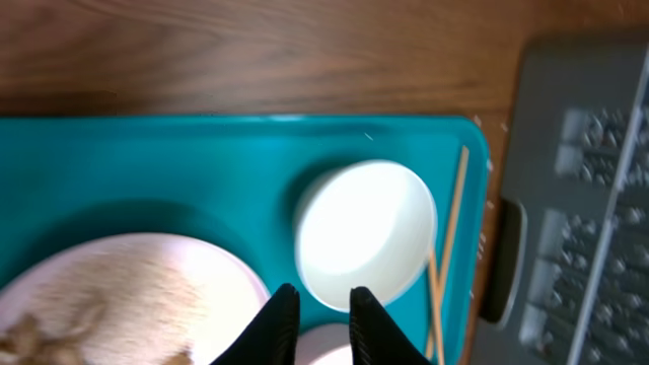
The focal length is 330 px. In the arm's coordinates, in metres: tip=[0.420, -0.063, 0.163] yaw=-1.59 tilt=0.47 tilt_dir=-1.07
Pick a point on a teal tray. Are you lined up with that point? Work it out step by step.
Teal tray: pixel (201, 177)
Going straight down, the gripper lands at: (234, 181)
Gap right in the picture ≈ -0.023 m
Gap up in the picture ≈ 0.005 m
Picture right, in the arm's axes = (cos(yaw), sin(yaw)) = (cos(-1.59), sin(-1.59)) = (-0.019, -1.000)
Picture up, in the arm's axes = (-sin(yaw), cos(yaw)) = (1.000, -0.019)
Move = gap right * picture right + gap up * picture up = -0.023 * (-0.019, -1.000) + 0.005 * (1.000, -0.019) = (0.005, 0.023) m
Target = tip + move = (0.420, -0.063) + (0.005, 0.023) = (0.425, -0.040) m
Distance to move = sqrt(0.005^2 + 0.023^2) = 0.024 m
Lined up (within 0.02 m)? 0.024 >= 0.02, so no
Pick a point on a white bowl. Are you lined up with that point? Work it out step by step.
White bowl: pixel (366, 218)
Going straight down, the gripper lands at: (234, 181)
Gap right in the picture ≈ 0.113 m
Gap up in the picture ≈ -0.043 m
Picture right, in the arm's axes = (cos(yaw), sin(yaw)) = (cos(-1.59), sin(-1.59)) = (-0.019, -1.000)
Picture up, in the arm's axes = (-sin(yaw), cos(yaw)) = (1.000, -0.019)
Move = gap right * picture right + gap up * picture up = 0.113 * (-0.019, -1.000) + (-0.043) * (1.000, -0.019) = (-0.045, -0.112) m
Target = tip + move = (0.420, -0.063) + (-0.045, -0.112) = (0.375, -0.175) m
Distance to move = sqrt((-0.045)^2 + (-0.112)^2) = 0.121 m
Lined up (within 0.02 m)? 0.121 >= 0.02, so no
